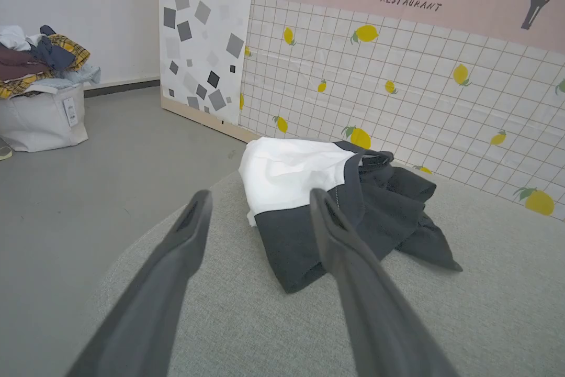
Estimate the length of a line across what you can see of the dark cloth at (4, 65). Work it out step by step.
Actual size ≈ 10.8 cm
Opposite edges: (1, 80), (9, 49)
Size in pixels = √((9 − 1)² + (80 − 49)²) = 32 px
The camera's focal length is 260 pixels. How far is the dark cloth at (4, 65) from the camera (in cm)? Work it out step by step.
Distance = focal length × actual size / size in pixels = 260 × 10.8 / 32 = 87.8 cm
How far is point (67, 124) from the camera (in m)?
1.063
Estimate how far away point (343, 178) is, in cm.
25.6
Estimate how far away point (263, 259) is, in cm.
25.4
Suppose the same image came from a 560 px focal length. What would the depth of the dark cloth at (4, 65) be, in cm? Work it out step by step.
Distance = focal length × actual size / size in pixels = 560 × 10.8 / 32 = 189.0 cm
